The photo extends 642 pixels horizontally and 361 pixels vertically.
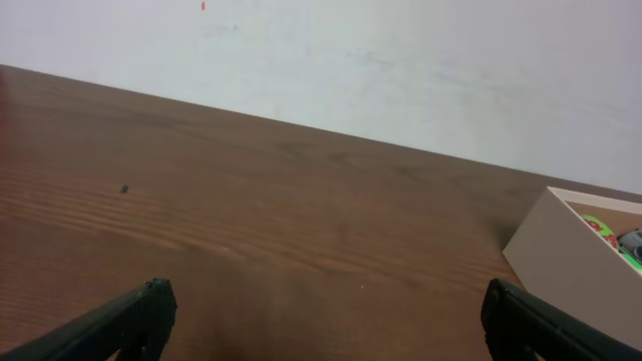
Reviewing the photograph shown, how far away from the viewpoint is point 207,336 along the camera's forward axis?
0.812 ft

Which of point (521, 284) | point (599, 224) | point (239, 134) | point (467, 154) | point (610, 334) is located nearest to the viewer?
point (610, 334)

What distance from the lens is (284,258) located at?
0.330 meters

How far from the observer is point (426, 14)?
50.4cm

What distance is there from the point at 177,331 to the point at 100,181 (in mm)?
224

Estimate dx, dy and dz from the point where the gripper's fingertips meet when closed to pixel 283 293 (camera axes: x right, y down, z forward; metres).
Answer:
(-0.035, 0.068, 0.200)

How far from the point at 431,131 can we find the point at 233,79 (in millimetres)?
374

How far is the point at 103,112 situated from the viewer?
0.507m

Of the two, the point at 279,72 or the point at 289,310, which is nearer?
the point at 289,310

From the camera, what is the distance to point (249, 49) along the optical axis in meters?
0.546

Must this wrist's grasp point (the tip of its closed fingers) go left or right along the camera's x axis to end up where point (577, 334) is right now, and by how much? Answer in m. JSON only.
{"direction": "right", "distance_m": 0.050}

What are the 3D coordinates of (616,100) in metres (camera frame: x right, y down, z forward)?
(0.512, -0.141, 0.563)

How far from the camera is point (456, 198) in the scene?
1.661 ft

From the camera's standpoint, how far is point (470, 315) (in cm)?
31.7

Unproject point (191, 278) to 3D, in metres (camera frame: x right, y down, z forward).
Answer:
(-0.118, 0.086, 0.289)

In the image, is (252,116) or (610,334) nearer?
(610,334)

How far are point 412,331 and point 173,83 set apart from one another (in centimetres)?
55.3

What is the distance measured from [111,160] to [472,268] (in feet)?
1.506

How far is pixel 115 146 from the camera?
0.435 m

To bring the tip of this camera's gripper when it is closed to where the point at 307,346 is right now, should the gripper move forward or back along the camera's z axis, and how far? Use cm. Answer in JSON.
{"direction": "forward", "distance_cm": 16.2}

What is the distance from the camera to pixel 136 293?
3.17 inches

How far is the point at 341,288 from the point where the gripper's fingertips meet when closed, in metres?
0.229

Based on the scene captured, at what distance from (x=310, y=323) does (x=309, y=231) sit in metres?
0.117

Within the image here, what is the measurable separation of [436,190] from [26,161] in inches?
21.35

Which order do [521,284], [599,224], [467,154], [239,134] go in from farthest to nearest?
[467,154]
[239,134]
[521,284]
[599,224]

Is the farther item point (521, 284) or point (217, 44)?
point (217, 44)

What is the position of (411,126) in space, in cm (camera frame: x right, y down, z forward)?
(16.4, -10.1, 60.5)
